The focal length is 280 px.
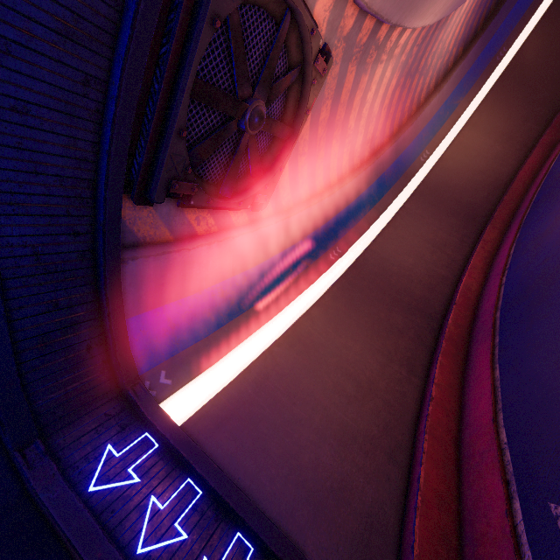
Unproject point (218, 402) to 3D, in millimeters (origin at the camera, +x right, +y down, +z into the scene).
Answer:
(-1861, 3708, 8445)

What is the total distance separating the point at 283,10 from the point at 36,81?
234 inches

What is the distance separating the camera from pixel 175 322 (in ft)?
29.0

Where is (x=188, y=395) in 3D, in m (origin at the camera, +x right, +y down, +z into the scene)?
(-2.80, 3.55, 8.56)

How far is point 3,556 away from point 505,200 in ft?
105

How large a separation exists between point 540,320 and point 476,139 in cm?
2393

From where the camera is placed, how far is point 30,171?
4766mm

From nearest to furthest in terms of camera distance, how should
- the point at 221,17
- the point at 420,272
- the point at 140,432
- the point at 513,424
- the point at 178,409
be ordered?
the point at 221,17 → the point at 140,432 → the point at 178,409 → the point at 513,424 → the point at 420,272

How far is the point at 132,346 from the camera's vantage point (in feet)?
24.8

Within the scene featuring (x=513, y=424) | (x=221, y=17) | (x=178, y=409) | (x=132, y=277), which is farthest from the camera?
(x=513, y=424)

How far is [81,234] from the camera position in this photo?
5867mm

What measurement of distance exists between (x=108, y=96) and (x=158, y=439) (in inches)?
283

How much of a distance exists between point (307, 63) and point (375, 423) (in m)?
12.2

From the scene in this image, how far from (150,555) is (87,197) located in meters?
6.73

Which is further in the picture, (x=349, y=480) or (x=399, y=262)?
(x=399, y=262)

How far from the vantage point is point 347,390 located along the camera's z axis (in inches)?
435

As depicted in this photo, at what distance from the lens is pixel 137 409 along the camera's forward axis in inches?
260

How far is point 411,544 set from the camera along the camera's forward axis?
7.04 m

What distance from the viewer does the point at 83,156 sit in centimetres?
535

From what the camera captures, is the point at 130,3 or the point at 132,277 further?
the point at 132,277

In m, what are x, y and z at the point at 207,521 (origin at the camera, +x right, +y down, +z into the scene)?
(-1.45, 4.83, 5.61)

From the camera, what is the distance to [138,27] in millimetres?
4723

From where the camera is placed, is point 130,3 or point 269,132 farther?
point 269,132
